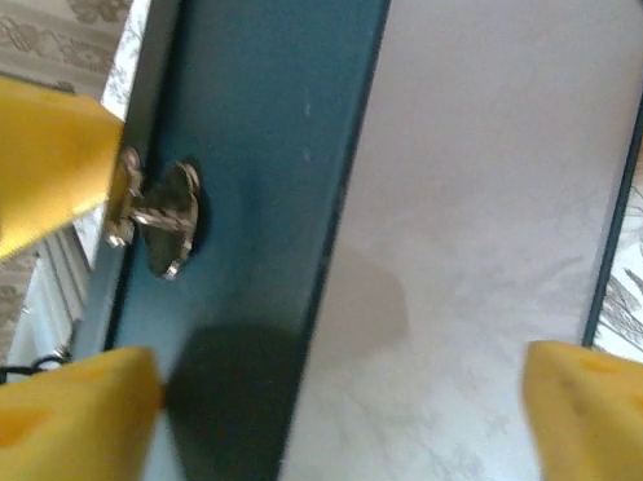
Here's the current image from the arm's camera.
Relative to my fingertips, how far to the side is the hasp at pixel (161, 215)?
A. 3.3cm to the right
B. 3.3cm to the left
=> B. 3.3cm to the left
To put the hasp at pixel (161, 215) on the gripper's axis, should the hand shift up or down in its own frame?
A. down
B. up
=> B. up
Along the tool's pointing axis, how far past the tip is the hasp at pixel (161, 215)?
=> 1.2cm
